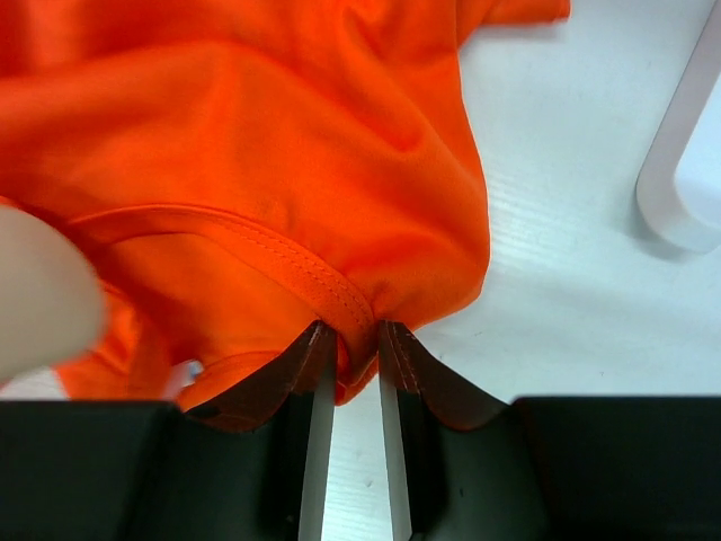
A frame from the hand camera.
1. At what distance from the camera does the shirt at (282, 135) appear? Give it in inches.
6.3 inches.
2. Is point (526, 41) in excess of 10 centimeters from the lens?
Yes.
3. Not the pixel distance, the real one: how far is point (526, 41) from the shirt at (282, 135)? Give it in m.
0.101 meters.
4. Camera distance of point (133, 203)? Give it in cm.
16.4 centimeters.
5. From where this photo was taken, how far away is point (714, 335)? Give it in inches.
7.9 inches.
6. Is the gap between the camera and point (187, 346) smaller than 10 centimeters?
No.
